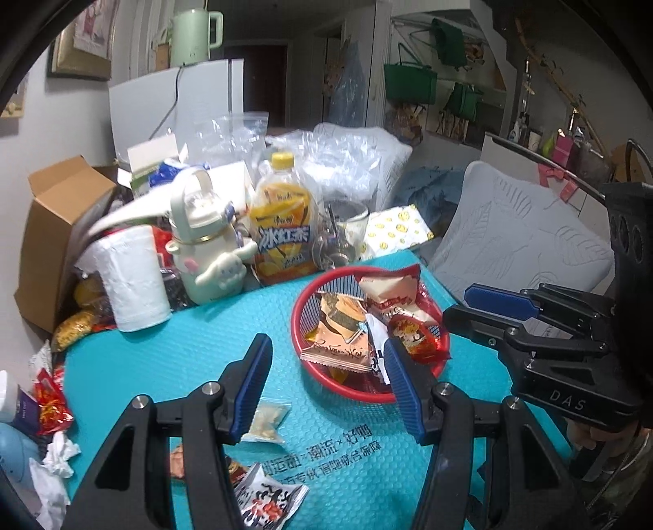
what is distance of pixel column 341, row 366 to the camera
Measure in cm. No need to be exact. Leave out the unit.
23

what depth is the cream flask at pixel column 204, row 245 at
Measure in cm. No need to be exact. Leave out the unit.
28

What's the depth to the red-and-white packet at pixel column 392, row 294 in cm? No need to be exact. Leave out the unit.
26

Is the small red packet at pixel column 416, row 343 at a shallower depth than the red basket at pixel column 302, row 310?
yep

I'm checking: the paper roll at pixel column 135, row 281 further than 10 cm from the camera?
yep

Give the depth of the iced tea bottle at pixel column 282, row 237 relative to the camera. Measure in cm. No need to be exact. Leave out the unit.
34

